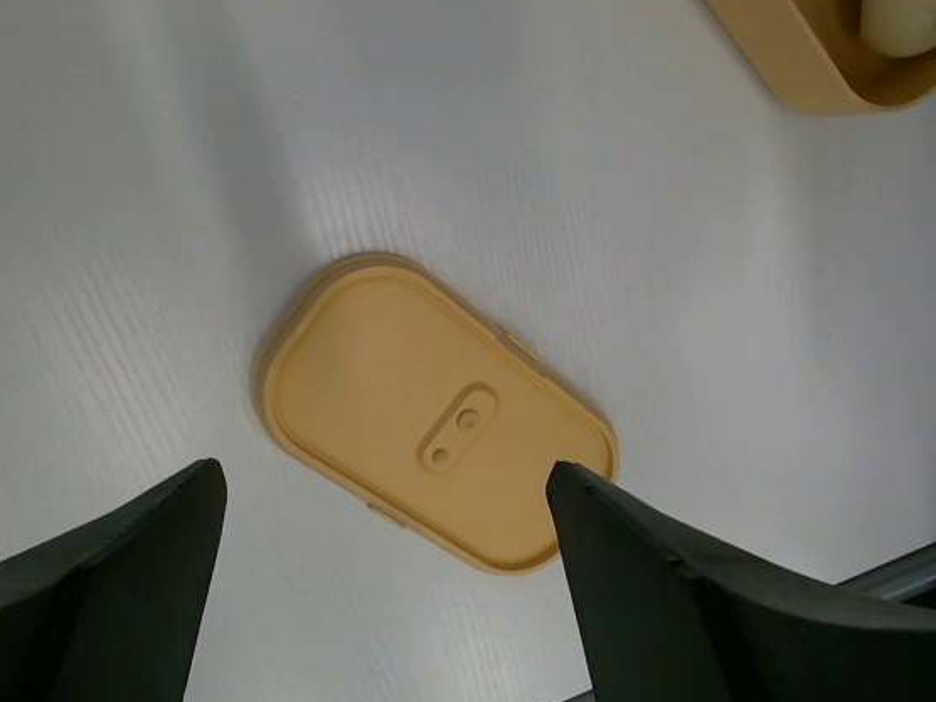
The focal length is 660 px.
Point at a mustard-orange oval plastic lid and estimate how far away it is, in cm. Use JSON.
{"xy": [391, 388], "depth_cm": 29.2}
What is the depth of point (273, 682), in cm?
33.3
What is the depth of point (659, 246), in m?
0.31
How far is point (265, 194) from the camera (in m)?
0.26
